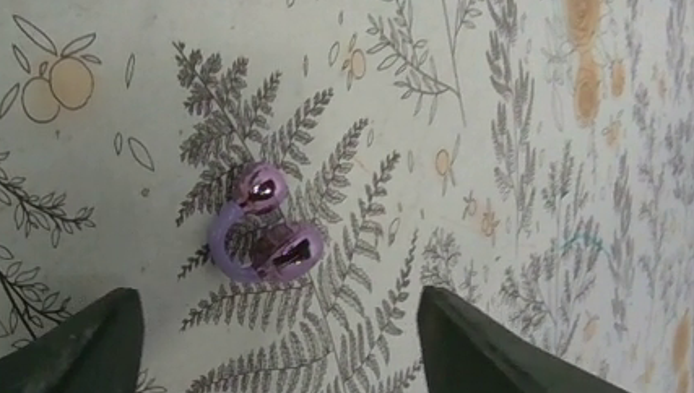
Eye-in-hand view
The point at (433, 77) appears at a camera distance of 235 millimetres.
The point at (88, 80) appears at a camera distance of 139 millimetres.
The point at (320, 367) appears at a camera distance of 205 millimetres.
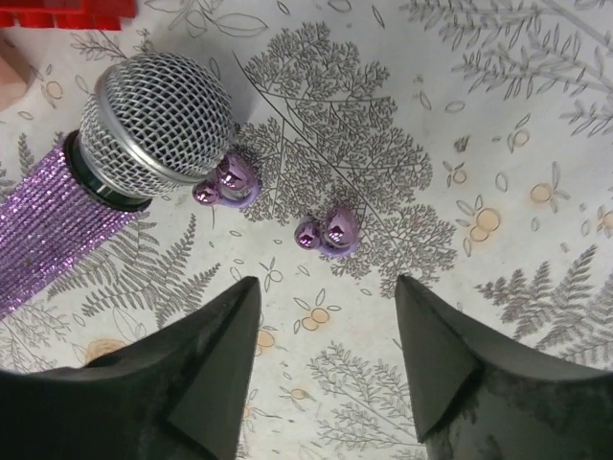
The point at (423, 201) appears at a camera distance of 183 millimetres.
The point at (283, 242) appears at a camera distance of 203 millimetres.
The point at (215, 232) appears at a camera distance of 208 millimetres.
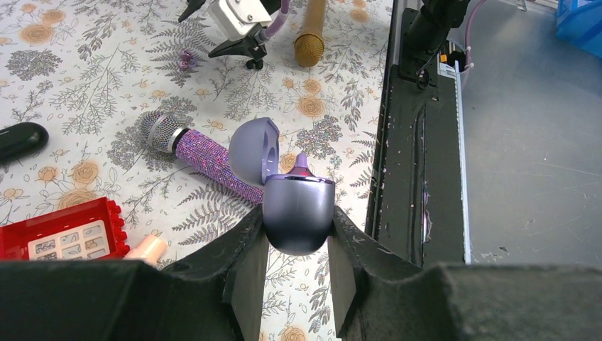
The point at (439, 112) appears at a camera distance of 507 millimetres.
The point at (534, 74) appears at a camera distance of 604 millimetres.
The point at (26, 160) appears at a camera distance of 355 millimetres.
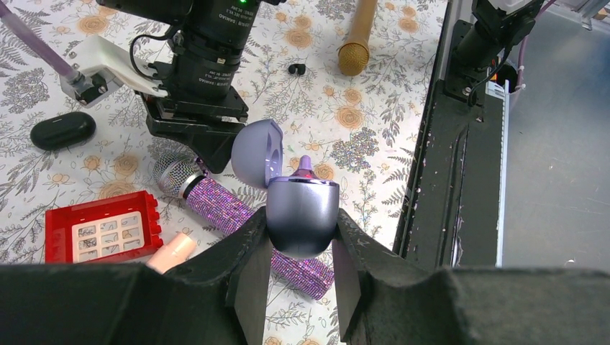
The point at (371, 310) appears at a camera distance of 63 millimetres.
The point at (293, 37) appears at a camera distance of 520 millimetres.
The point at (453, 83) appears at a camera distance of 520 millimetres.
